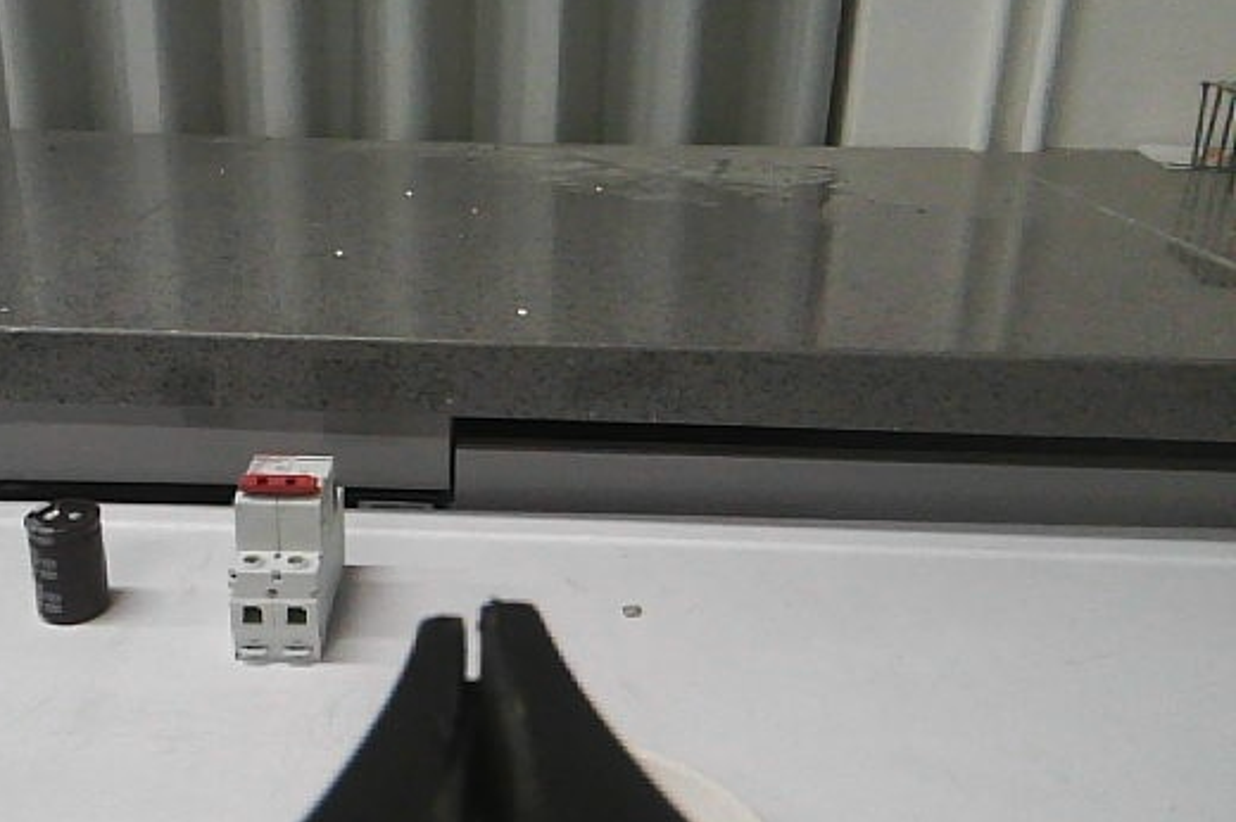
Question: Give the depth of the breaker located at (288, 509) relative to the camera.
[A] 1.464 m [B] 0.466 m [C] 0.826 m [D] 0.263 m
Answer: [B] 0.466 m

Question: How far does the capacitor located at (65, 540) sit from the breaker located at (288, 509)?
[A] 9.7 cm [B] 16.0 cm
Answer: [A] 9.7 cm

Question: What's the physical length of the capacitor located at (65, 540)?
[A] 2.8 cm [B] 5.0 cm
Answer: [B] 5.0 cm

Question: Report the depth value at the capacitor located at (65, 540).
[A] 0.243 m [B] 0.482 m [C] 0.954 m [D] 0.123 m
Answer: [B] 0.482 m

